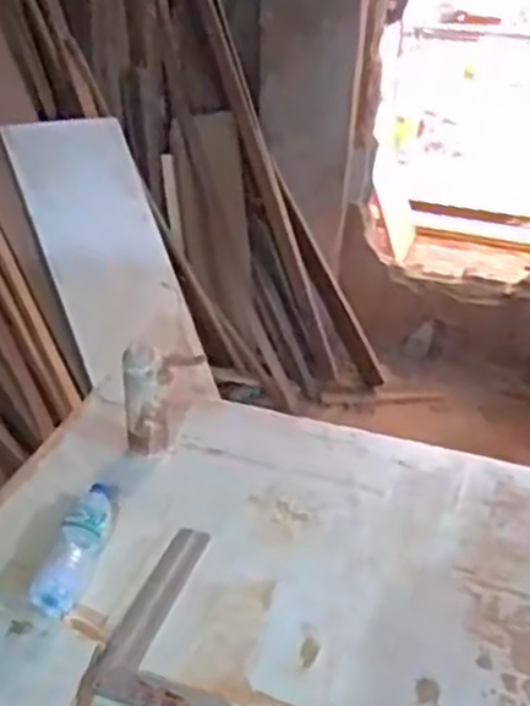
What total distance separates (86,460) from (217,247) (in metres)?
1.624

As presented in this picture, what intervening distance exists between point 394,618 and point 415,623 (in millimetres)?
27

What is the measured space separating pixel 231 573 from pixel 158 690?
0.747ft

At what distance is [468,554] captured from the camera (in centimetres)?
117.2

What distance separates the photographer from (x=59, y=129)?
93.74 inches

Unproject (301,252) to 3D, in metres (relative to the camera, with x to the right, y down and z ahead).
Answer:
(0.117, -0.326, 2.867)

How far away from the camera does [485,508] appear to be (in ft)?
4.123

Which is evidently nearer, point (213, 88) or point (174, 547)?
point (174, 547)

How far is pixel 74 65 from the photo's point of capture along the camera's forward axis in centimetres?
258.2

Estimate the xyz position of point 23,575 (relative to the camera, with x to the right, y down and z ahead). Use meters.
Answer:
(-0.334, 0.308, 1.116)

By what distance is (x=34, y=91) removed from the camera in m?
2.450

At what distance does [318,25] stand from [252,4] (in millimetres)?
203

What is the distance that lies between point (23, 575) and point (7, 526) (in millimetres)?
87

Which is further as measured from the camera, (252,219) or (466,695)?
(252,219)

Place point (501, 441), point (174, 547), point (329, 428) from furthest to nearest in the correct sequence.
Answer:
1. point (501, 441)
2. point (329, 428)
3. point (174, 547)

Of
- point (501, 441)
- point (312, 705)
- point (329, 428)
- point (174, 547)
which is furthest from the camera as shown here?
point (501, 441)

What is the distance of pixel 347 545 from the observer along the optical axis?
1.181 metres

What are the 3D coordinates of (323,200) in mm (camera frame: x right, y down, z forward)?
(185, -488, 2827)

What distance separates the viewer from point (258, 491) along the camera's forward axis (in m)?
1.267

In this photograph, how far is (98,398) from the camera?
147.5 cm

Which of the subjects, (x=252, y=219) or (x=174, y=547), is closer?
(x=174, y=547)

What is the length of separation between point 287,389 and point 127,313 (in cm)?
60.6

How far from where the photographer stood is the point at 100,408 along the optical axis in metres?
1.445
